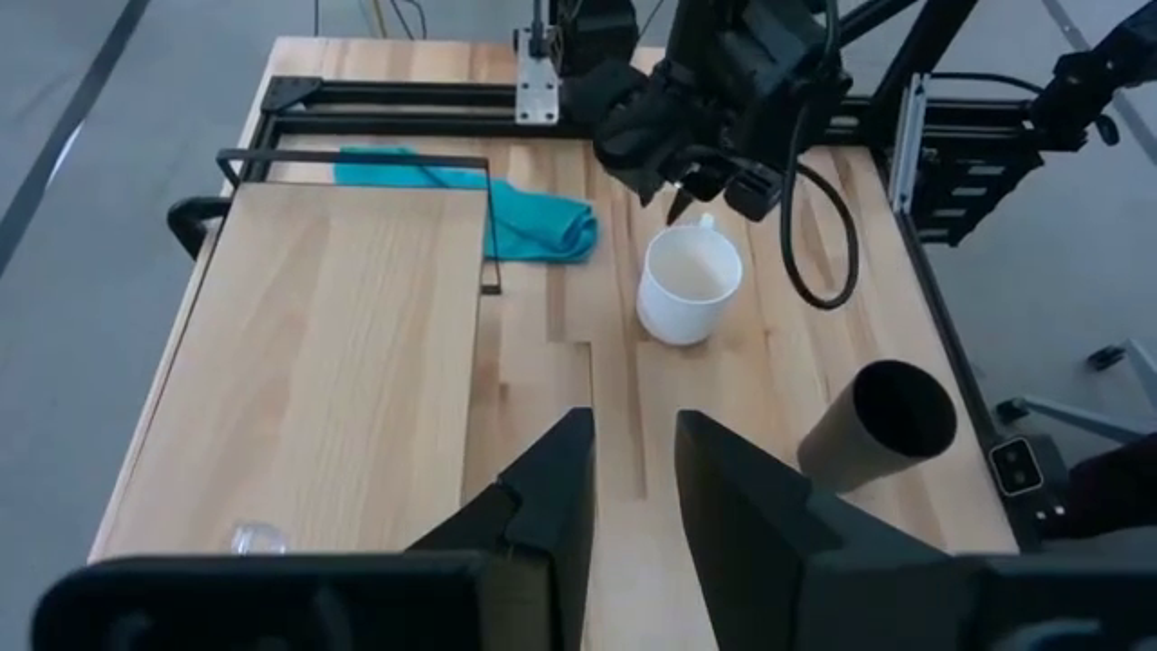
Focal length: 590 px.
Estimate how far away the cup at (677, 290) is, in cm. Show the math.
Real size ≈ 11.4 cm
Edges: (651, 333), (715, 230)
Size in the image = sqrt((715 - 651)^2 + (333 - 230)^2) = 121 px
Distance from the camera = focal length * real size / size in the image = 590 * 11.4 / 121 = 55.6 cm
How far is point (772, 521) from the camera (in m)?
0.07
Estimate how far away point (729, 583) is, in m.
0.08
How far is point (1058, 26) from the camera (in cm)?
222.7
